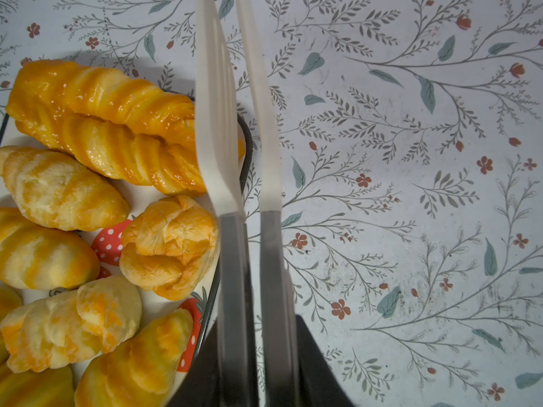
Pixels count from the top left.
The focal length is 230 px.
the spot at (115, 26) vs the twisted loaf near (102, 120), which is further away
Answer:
The spot at (115, 26)
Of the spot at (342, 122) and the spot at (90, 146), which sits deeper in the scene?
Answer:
The spot at (342, 122)
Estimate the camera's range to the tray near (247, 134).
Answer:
Around 23.0 centimetres
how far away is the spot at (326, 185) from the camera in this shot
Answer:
Around 24.8 centimetres
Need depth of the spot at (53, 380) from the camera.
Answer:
Around 20.4 centimetres
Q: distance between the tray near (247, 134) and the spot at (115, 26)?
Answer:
Around 20.6 centimetres
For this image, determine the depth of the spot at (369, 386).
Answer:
Around 23.6 centimetres
